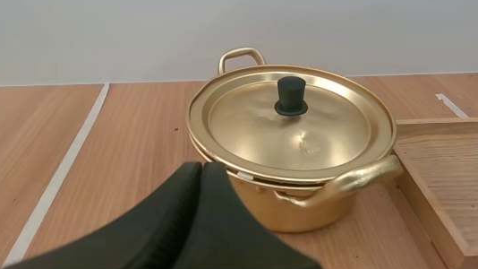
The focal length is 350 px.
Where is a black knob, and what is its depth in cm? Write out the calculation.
Location: (290, 96)
Endpoints: (290, 76), (290, 116)
Size in pixels = 116 - 76 = 40 px
True size: about 3.2 cm
Depth = focal length * true size / size in pixels = 350 * 3.2 / 40 = 28.0 cm
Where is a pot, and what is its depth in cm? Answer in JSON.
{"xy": [306, 190], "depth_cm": 21.7}
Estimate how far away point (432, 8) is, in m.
0.46
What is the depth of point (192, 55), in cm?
47.7
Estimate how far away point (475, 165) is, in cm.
32.6
